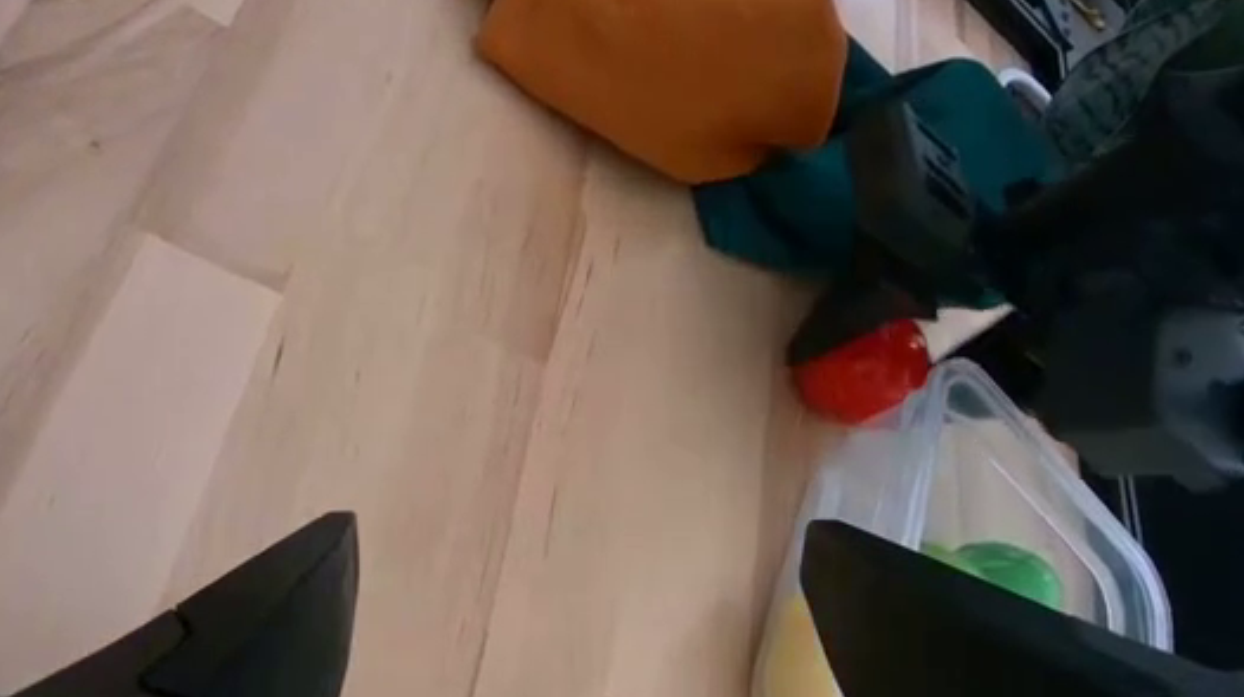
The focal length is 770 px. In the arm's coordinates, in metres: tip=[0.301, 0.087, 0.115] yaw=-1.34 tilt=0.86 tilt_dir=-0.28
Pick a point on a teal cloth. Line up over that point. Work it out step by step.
Teal cloth: pixel (776, 213)
Spot straight below the gripper: (322, 632)
Error right in the image ≈ 0.184 m
Error up in the image ≈ 0.191 m
Image right, in the arm's axes = (cos(yaw), sin(yaw)) = (cos(-1.34), sin(-1.34)) = (0.229, -0.973)
Image up, in the arm's axes = (-sin(yaw), cos(yaw)) = (0.973, 0.229)
Move = error right × image right + error up × image up = 0.184 × (0.229, -0.973) + 0.191 × (0.973, 0.229) = (0.228, -0.135) m
Goal = tip + move = (0.301, 0.087) + (0.228, -0.135) = (0.529, -0.048) m
Length of the move = √(0.228² + (-0.135)²) = 0.265 m
Lined up already (within 0.02 m)? 0.265 ≥ 0.02, so no
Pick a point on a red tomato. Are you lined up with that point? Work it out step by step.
Red tomato: pixel (859, 379)
Spot straight below the gripper: (322, 632)
Error right in the image ≈ 0.213 m
Error up in the image ≈ 0.113 m
Image right, in the arm's axes = (cos(yaw), sin(yaw)) = (cos(-1.34), sin(-1.34)) = (0.229, -0.973)
Image up, in the arm's axes = (-sin(yaw), cos(yaw)) = (0.973, 0.229)
Move = error right × image right + error up × image up = 0.213 × (0.229, -0.973) + 0.113 × (0.973, 0.229) = (0.159, -0.181) m
Goal = tip + move = (0.301, 0.087) + (0.159, -0.181) = (0.460, -0.094) m
Length of the move = √(0.159² + (-0.181)²) = 0.241 m
Lined up (within 0.02 m)? 0.241 ≥ 0.02, so no
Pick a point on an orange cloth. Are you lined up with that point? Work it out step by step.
Orange cloth: pixel (691, 72)
Spot straight below the gripper: (322, 632)
Error right in the image ≈ 0.107 m
Error up in the image ≈ 0.207 m
Image right, in the arm's axes = (cos(yaw), sin(yaw)) = (cos(-1.34), sin(-1.34)) = (0.229, -0.973)
Image up, in the arm's axes = (-sin(yaw), cos(yaw)) = (0.973, 0.229)
Move = error right × image right + error up × image up = 0.107 × (0.229, -0.973) + 0.207 × (0.973, 0.229) = (0.226, -0.057) m
Goal = tip + move = (0.301, 0.087) + (0.226, -0.057) = (0.527, 0.030) m
Length of the move = √(0.226² + (-0.057)²) = 0.233 m
Lined up (within 0.02 m)? 0.233 ≥ 0.02, so no
